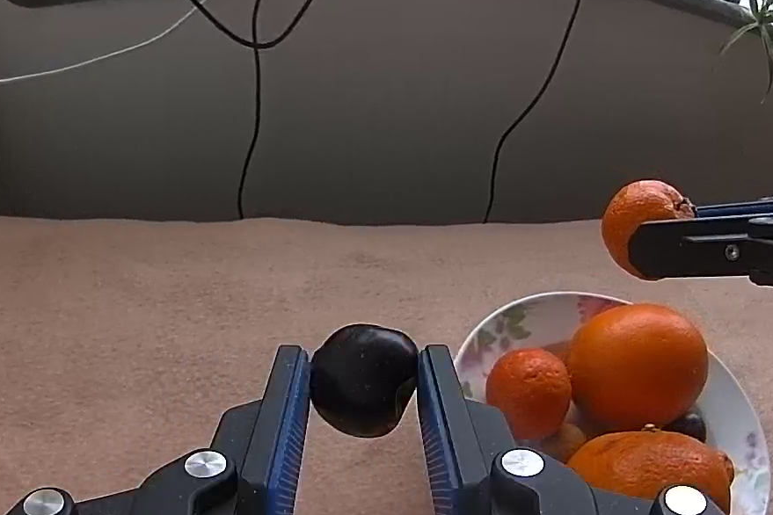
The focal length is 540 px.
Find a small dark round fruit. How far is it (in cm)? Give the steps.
Position in the image: (366, 366)
Edges: (358, 436), (367, 325)
Span in pixels = √((367 − 358)² + (436 − 325)²) = 111 px
Real span ≈ 2.7 cm
Depth = focal length × real span / span in pixels = 540 × 2.7 / 111 = 13.1 cm
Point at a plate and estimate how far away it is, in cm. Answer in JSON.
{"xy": [547, 318], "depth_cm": 27.5}
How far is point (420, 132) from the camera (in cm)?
47.7
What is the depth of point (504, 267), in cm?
34.6
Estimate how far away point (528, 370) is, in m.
0.21
